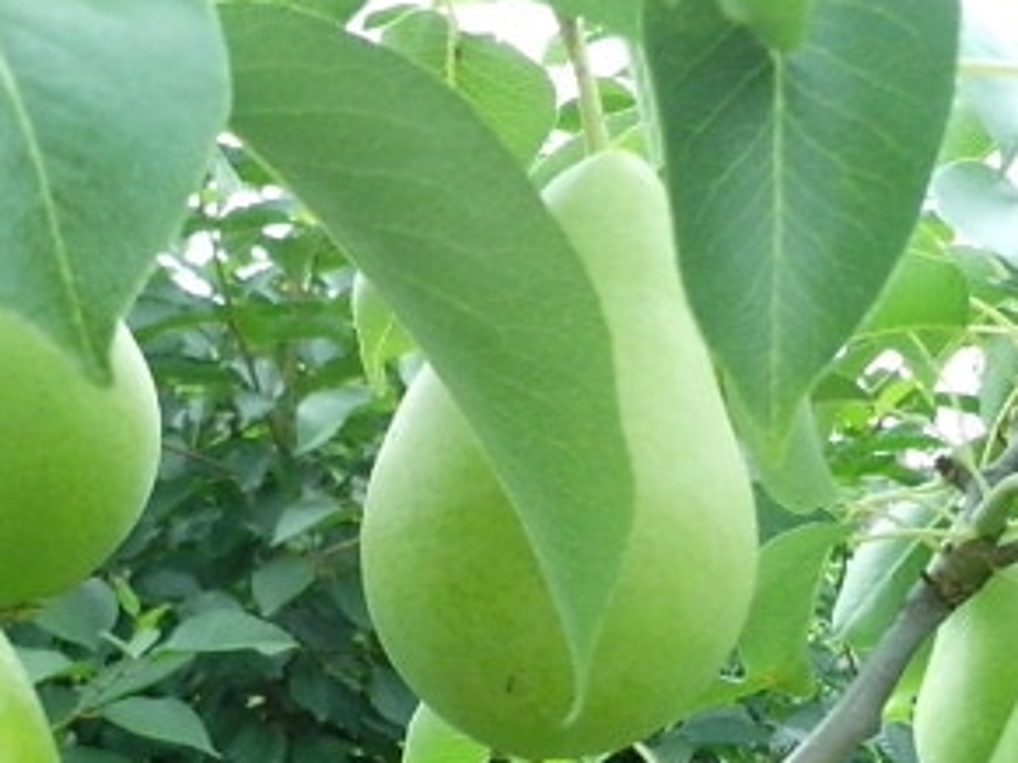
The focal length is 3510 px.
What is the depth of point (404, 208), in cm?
45.5
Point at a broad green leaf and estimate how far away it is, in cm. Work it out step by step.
Location: (456, 278)
Edge pixels: (267, 5), (617, 572)
Span in the image = sqrt((617 - 267)^2 + (572 - 5)^2) = 666 px
Physical span: about 8.6 cm
Distance from the camera = focal length * physical span / span in the image = 3510 * 8.6 / 666 = 45.3 cm
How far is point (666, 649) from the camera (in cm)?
51.2
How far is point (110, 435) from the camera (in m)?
0.54
